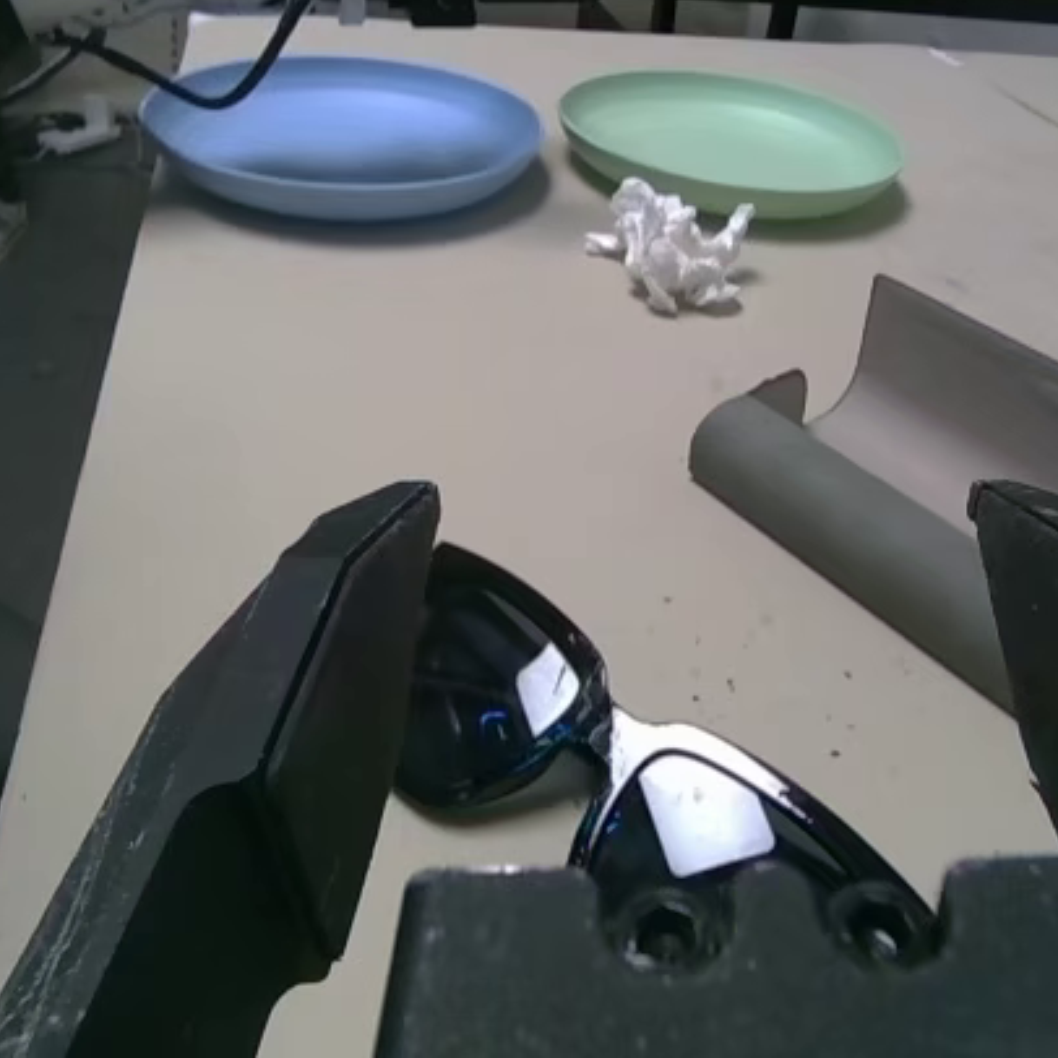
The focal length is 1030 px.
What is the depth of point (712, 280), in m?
0.423
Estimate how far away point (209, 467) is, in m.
0.292
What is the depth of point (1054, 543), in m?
0.102
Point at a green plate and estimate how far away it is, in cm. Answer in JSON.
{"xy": [725, 144], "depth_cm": 57.0}
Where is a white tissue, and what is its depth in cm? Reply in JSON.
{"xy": [678, 264], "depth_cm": 41.7}
